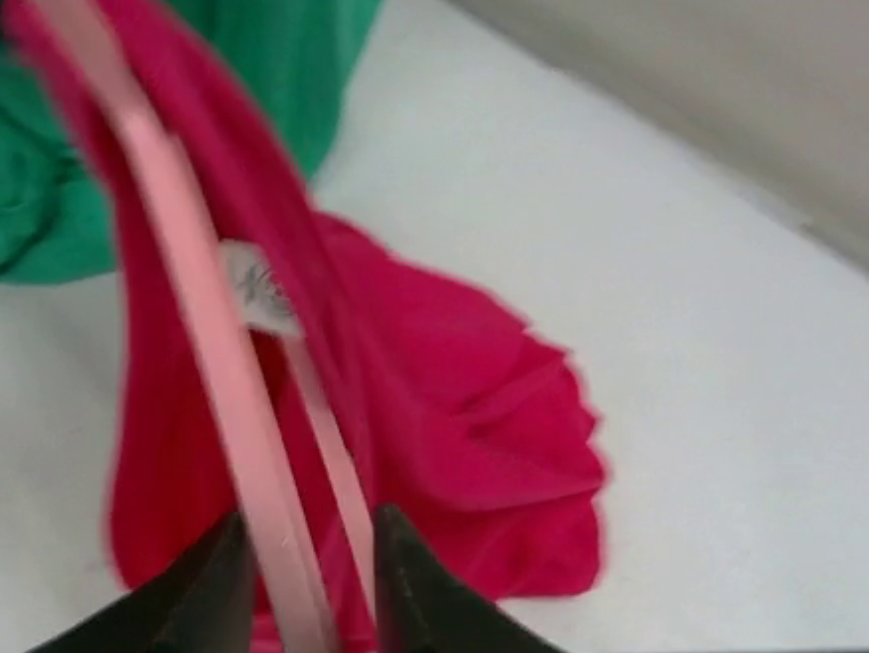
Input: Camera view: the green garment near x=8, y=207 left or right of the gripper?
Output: Left.
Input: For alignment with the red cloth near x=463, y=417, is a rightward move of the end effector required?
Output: Yes.
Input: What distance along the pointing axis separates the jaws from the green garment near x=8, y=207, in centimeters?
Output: About 35.2 cm.
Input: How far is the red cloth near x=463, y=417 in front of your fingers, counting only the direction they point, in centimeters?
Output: About 18.5 cm.
